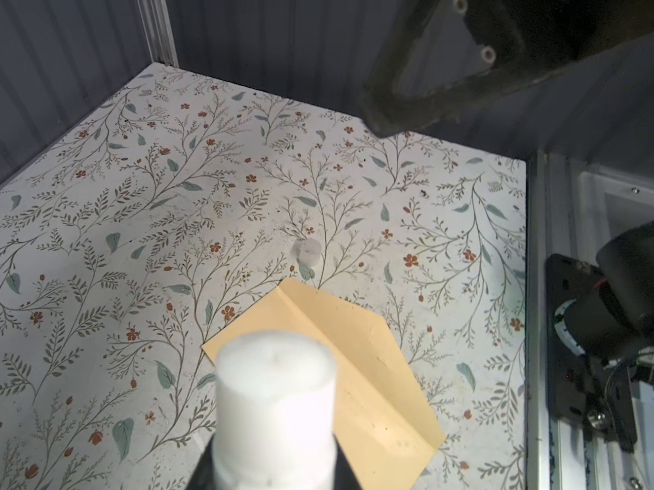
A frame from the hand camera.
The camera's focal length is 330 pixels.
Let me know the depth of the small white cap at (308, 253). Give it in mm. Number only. 429
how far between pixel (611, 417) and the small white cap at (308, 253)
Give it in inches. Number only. 13.0
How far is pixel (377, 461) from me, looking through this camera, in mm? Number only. 307
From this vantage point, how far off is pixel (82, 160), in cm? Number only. 46.4
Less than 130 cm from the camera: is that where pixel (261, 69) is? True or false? true
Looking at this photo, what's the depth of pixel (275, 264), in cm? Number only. 41.2
